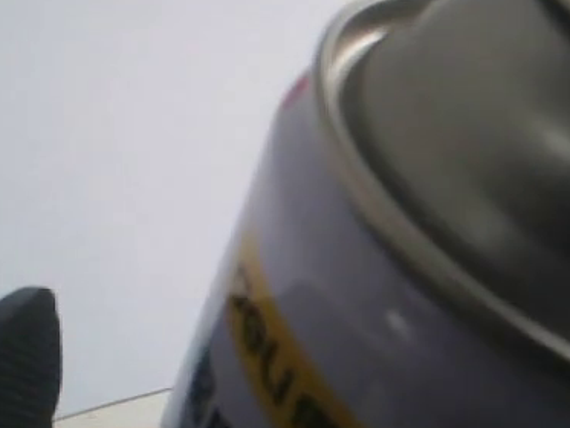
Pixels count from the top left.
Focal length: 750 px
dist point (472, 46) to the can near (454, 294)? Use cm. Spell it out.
Two centimetres
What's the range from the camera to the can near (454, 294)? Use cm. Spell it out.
Five centimetres
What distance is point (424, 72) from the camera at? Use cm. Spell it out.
Six centimetres
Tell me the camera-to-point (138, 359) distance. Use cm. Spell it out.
Nineteen centimetres
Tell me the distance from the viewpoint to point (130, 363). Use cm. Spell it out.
Nineteen centimetres
